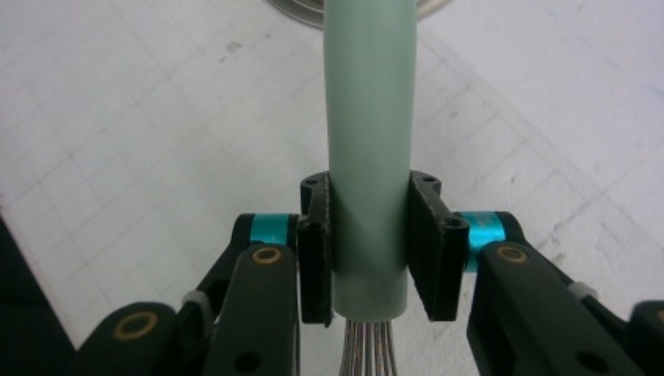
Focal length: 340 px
What's the distance from my viewpoint to the point at <566, 55>? Use a full sentence. Answer: The distance between the lens and the point at <566, 55> is 167mm.
Locate a whisk and estimate the distance from the camera (mm). Answer: <368, 141>, 79mm
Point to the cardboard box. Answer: This photo doesn't show any cardboard box.
